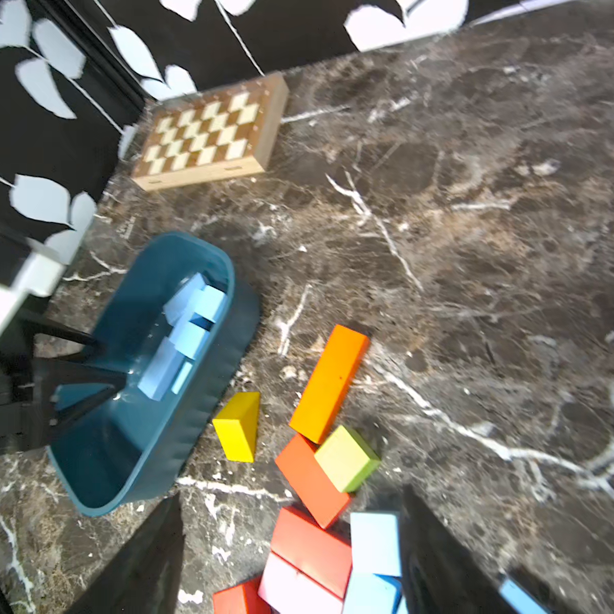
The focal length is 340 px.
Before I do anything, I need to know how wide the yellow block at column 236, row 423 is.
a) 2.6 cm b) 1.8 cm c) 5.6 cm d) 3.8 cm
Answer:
d)
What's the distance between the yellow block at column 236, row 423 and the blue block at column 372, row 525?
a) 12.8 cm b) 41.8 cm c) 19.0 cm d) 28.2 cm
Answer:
a)
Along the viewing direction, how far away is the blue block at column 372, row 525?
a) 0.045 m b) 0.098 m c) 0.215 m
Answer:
c)
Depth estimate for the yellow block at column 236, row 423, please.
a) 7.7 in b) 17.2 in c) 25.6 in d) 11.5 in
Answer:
d)
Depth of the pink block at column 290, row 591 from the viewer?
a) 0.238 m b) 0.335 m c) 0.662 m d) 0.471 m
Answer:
a)
